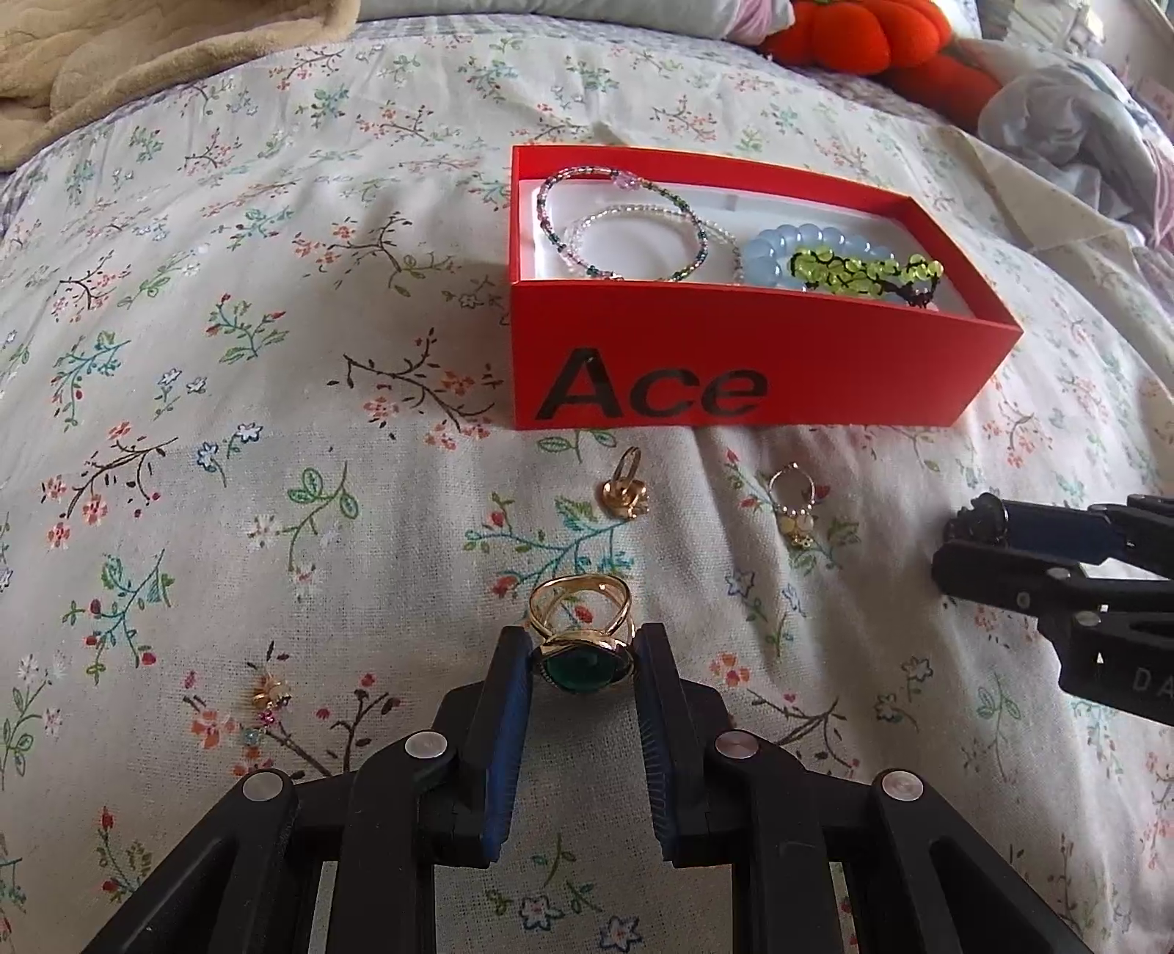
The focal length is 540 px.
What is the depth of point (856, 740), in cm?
12.2
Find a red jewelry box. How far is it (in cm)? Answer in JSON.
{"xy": [605, 352], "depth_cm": 14.6}
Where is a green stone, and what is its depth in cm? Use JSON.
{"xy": [585, 667], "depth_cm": 11.3}
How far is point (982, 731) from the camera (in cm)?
11.5
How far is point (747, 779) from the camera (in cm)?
6.9
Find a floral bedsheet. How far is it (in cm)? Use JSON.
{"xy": [263, 459], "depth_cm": 14.3}
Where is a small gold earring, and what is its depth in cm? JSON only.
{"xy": [625, 494], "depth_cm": 16.1}
